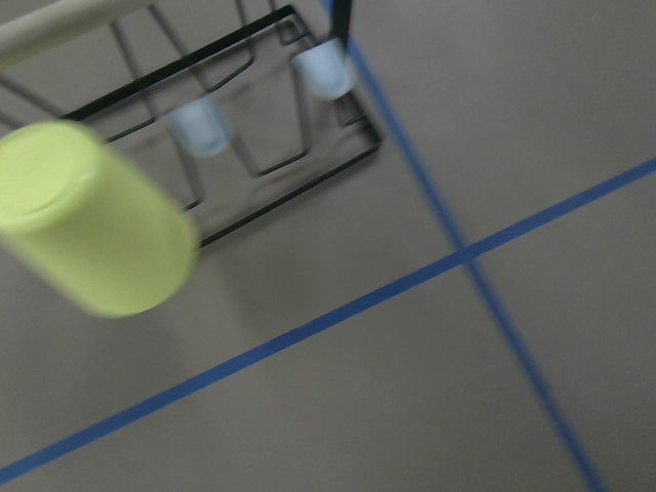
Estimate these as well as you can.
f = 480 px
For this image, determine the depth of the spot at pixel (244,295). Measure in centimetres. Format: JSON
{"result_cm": 35.6}
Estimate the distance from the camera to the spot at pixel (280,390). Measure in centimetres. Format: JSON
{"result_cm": 34.9}
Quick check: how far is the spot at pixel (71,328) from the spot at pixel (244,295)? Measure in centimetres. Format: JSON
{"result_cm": 12.9}
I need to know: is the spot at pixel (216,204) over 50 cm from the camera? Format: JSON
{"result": false}
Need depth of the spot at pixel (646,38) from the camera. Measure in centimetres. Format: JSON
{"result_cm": 39.1}
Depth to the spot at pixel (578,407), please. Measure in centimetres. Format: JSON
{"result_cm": 35.2}
